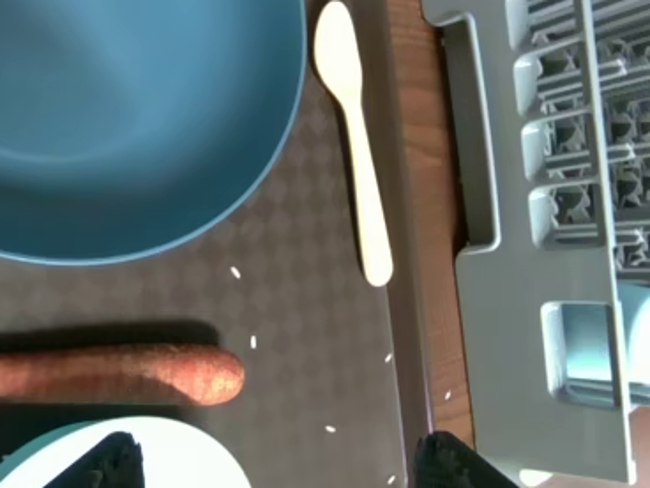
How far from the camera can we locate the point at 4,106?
213 millimetres

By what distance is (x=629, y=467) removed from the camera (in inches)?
13.52

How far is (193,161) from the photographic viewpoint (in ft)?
0.804

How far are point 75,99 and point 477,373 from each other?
1.010ft

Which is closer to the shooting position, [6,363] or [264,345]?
[6,363]

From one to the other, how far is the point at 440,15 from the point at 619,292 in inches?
8.15

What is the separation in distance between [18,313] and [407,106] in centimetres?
26.1

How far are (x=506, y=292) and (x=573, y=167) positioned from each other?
8.7 cm

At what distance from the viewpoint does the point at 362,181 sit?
0.330 m

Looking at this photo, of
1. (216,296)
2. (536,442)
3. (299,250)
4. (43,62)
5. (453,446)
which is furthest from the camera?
(536,442)

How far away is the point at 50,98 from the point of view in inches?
8.85

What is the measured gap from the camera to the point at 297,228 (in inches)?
12.13

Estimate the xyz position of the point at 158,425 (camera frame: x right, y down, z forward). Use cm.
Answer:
(-6.2, 6.7, 20.5)

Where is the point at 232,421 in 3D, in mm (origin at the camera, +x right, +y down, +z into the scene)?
(-46, 87, 275)

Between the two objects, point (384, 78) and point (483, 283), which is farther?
point (483, 283)

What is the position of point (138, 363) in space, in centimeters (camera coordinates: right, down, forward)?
(-7.6, 4.9, 22.7)

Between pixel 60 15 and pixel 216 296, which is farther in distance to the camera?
pixel 216 296

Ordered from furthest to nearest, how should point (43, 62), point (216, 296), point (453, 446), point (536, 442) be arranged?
point (536, 442), point (216, 296), point (43, 62), point (453, 446)

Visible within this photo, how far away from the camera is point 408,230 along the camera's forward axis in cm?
34.7

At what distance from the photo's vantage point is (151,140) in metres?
0.248

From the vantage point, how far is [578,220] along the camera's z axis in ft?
1.143

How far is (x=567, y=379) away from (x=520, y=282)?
68 millimetres

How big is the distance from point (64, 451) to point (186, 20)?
0.188 m
